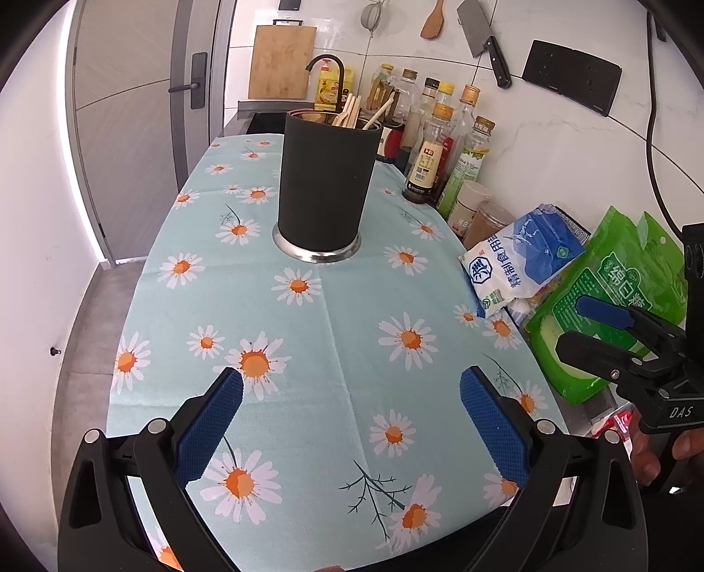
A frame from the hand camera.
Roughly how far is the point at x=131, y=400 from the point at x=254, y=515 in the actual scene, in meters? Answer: about 0.144 m
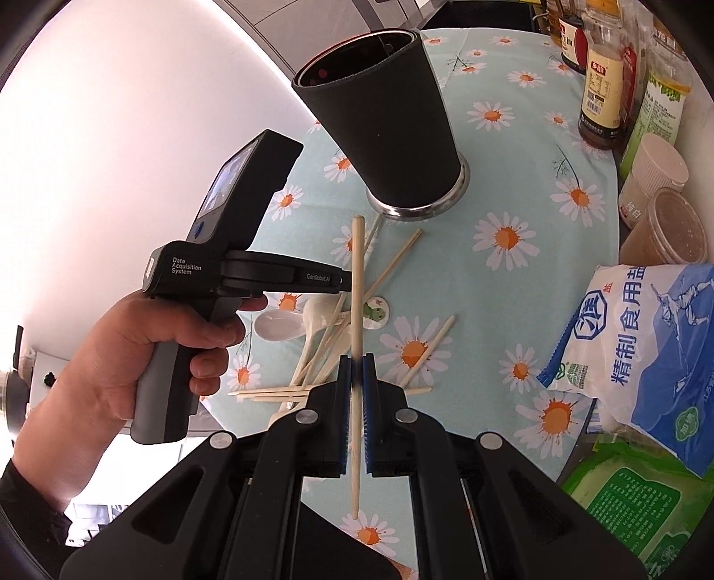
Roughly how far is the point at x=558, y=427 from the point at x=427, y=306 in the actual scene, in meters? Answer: about 0.159 m
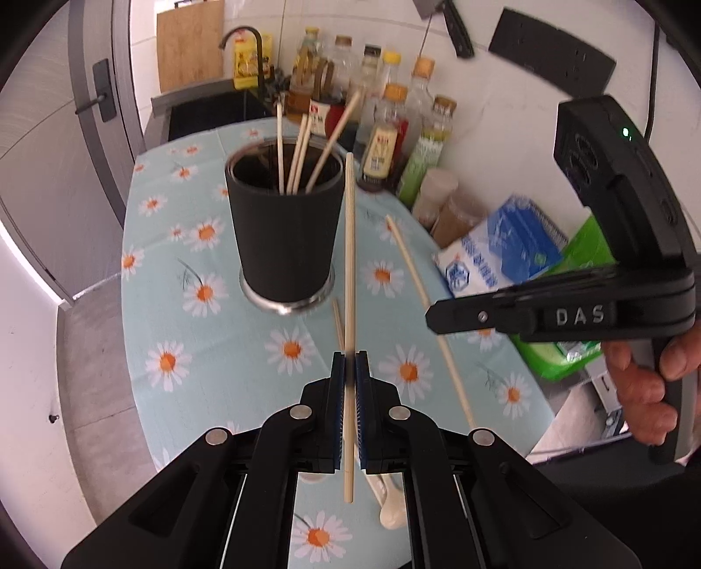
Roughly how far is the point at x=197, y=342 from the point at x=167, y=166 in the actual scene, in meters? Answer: about 0.431 m
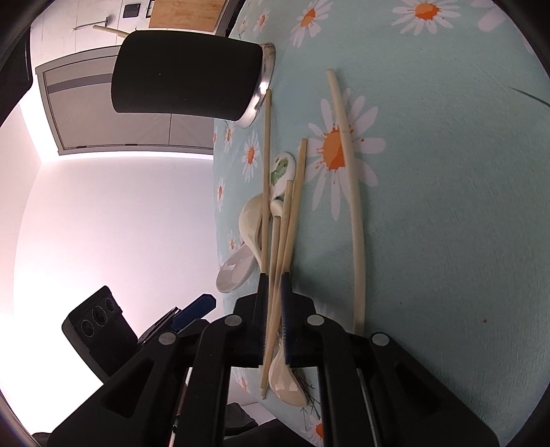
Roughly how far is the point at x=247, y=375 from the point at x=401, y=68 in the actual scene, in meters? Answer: about 0.320 m
